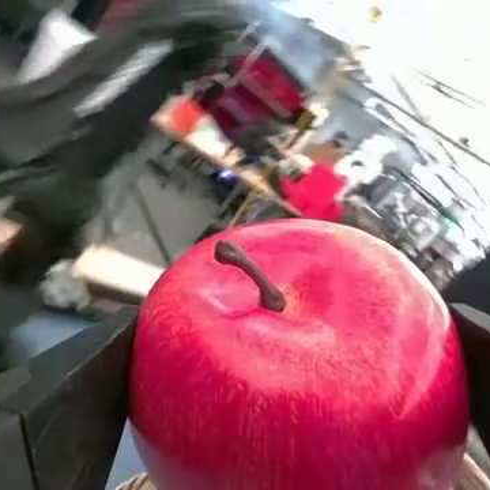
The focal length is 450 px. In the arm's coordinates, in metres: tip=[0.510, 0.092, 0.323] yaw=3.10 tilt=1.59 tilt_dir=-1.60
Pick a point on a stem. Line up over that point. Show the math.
Stem: at (229, 256)
Spot straight below the gripper: (290, 323)
Offset right in the image ≈ -0.025 m
Offset up in the image ≈ -0.011 m (as if seen from straight overhead; perspective puts the point's pixel above the landing spot)
Image right, in the arm's axes = (cos(yaw), sin(yaw)) = (cos(3.10), sin(3.10)) = (-0.999, 0.042)
Image up, in the arm's axes = (-sin(yaw), cos(yaw)) = (-0.042, -0.999)
Move = offset right · image right + offset up · image up = -0.025 · (-0.999, 0.042) + (-0.011) · (-0.042, -0.999) = (0.025, 0.010) m
New position = tip + move = (0.510, 0.092) + (0.025, 0.010) = (0.535, 0.102) m
Length of the move = √(0.025² + 0.010²) = 0.027 m
Lined up already (within 0.02 m)? 0.027 ≥ 0.02, so no
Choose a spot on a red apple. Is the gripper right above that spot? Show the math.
Red apple: at (298, 379)
Spot straight below the gripper: (290, 323)
Offset right in the image ≈ -0.006 m
Offset up in the image ≈ -0.032 m
Image right, in the arm's axes = (cos(yaw), sin(yaw)) = (cos(3.10), sin(3.10)) = (-0.999, 0.042)
Image up, in the arm's axes = (-sin(yaw), cos(yaw)) = (-0.042, -0.999)
Move = offset right · image right + offset up · image up = -0.006 · (-0.999, 0.042) + (-0.032) · (-0.042, -0.999) = (0.007, 0.032) m
New position = tip + move = (0.510, 0.092) + (0.007, 0.032) = (0.517, 0.124) m
Length of the move = √(0.007² + 0.032²) = 0.033 m
Lined up (within 0.02 m)? 0.033 ≥ 0.02, so no
